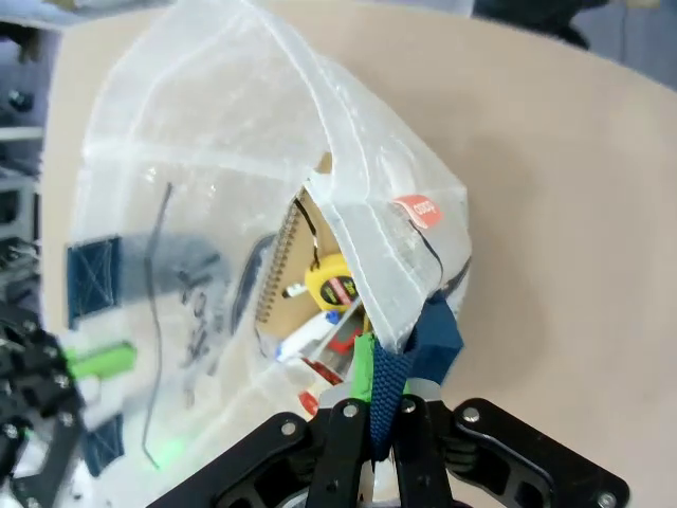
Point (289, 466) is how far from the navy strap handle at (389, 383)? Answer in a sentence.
The estimated distance from point (289, 466) to the navy strap handle at (389, 383) is 36 millimetres.
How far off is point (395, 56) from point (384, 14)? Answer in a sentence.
Taking depth into account, point (384, 14) and point (395, 56) are 52 millimetres apart.
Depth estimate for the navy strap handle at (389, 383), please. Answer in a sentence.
The z-distance from the camera to the navy strap handle at (389, 383) is 103 millimetres.
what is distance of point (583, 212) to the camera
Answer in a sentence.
In this image, the depth of point (583, 212) is roughly 324 millimetres.
